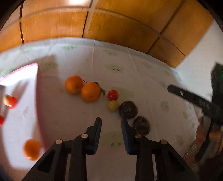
Question: how wide is the small glossy red fruit near [113, 95], more than 40 mm?
A. Yes
B. No
Answer: B

Question: Now find how far the small glossy red fruit near [113, 95] is from the small yellow fruit near [112, 105]. (Unit: mm)
Answer: 25 mm

Question: How far back from the lens is the small yellow fruit near [112, 105]?
A. 115 mm
B. 181 mm
Answer: B

Question: Give me the range from the camera to the small glossy red fruit near [113, 95].
A. 51 mm
B. 190 mm
C. 99 mm
Answer: B

